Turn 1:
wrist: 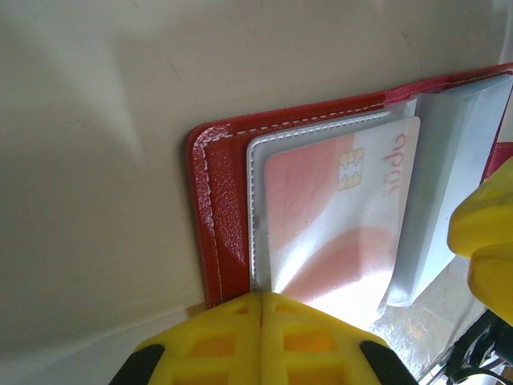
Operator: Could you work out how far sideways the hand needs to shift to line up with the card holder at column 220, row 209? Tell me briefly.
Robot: Probably 1cm to the left.
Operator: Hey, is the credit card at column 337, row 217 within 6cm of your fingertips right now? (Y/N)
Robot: Y
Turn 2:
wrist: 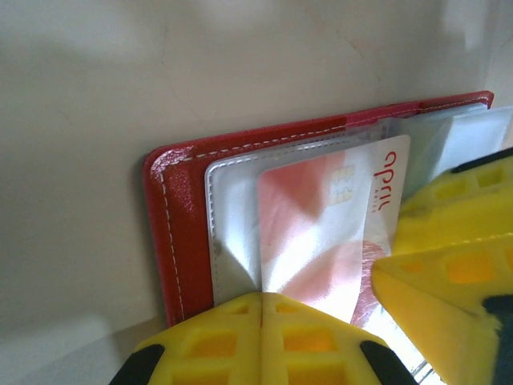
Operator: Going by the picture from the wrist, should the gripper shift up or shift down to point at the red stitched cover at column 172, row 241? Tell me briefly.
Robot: Should be up.
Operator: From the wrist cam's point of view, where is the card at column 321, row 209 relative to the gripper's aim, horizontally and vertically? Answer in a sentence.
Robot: Slide 2cm to the right and 3cm up.
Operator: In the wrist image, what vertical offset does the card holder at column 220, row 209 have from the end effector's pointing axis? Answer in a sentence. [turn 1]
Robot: Shift 4cm up to line up.
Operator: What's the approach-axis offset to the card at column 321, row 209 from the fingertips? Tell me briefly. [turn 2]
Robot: Estimated 1cm.
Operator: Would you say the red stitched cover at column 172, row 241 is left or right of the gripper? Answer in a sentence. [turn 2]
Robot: I'm going with left.
